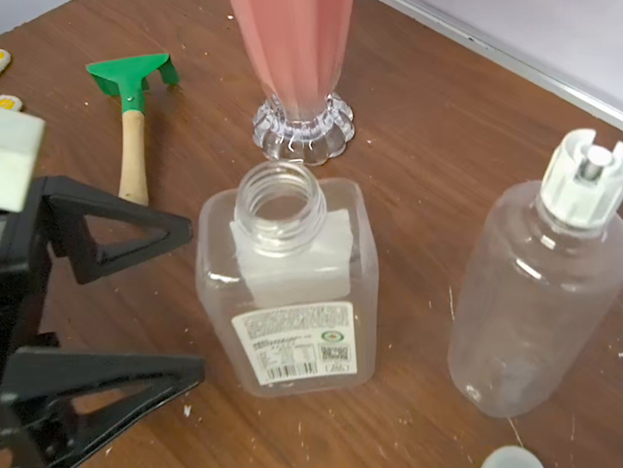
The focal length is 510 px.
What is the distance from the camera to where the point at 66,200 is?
284mm

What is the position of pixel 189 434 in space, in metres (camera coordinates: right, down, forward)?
(-0.075, 0.118, 0.339)

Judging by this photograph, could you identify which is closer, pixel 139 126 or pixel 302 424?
pixel 302 424

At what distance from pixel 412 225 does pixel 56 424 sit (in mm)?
280

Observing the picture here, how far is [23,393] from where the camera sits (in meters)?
0.223

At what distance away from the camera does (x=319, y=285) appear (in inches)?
9.75

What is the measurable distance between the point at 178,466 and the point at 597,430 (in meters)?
0.268

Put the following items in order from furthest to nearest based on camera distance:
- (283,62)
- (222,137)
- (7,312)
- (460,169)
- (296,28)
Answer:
(222,137)
(460,169)
(283,62)
(296,28)
(7,312)

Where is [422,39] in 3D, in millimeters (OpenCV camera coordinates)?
(128, -204, 558)

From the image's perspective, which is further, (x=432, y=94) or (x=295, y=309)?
(x=432, y=94)

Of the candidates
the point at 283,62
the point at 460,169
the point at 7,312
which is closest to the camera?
the point at 7,312

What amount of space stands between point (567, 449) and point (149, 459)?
26.3cm

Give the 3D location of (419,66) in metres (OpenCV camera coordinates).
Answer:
(0.119, -0.167, 0.534)

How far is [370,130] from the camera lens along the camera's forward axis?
484 millimetres

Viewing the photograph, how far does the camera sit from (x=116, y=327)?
383 mm

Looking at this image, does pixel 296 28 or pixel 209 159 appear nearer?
pixel 296 28

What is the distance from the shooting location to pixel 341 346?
294 millimetres

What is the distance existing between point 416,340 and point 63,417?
223mm

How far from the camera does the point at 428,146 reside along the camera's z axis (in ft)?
1.538

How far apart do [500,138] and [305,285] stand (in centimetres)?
30.8

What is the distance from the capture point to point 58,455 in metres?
0.245

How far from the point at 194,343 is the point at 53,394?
145mm

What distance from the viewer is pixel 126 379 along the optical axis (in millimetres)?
247
